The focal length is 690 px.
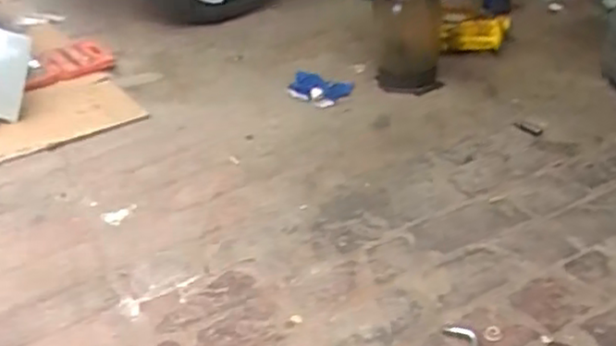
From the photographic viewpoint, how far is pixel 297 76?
6.250ft

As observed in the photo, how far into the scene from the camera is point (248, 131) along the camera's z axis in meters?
1.752

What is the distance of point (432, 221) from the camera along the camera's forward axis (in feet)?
4.369

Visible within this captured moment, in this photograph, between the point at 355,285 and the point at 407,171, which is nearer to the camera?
the point at 355,285

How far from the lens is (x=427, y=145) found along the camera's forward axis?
5.042 ft

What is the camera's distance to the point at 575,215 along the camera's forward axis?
4.212ft

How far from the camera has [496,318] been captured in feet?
3.572

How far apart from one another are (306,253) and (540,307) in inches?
17.25

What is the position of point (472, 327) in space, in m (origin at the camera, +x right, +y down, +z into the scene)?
(0.256, 0.241, 1.079)

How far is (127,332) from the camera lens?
120.8 centimetres

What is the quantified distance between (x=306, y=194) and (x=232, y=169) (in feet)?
0.679

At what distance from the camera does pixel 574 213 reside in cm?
128.7

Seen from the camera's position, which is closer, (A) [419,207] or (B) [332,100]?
(A) [419,207]

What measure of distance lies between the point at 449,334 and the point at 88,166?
1082 millimetres

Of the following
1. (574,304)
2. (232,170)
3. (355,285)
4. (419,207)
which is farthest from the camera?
(232,170)

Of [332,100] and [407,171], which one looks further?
[332,100]

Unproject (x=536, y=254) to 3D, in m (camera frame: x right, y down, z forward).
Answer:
(0.398, 0.142, 1.207)

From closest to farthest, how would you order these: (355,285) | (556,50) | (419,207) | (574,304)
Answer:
(574,304)
(355,285)
(419,207)
(556,50)

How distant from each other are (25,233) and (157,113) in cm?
58.5

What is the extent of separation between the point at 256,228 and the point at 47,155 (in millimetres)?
742

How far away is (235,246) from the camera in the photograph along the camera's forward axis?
1363mm

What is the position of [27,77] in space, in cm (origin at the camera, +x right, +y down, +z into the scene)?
(-90.2, -30.8, 223.3)

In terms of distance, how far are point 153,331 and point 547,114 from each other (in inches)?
38.08
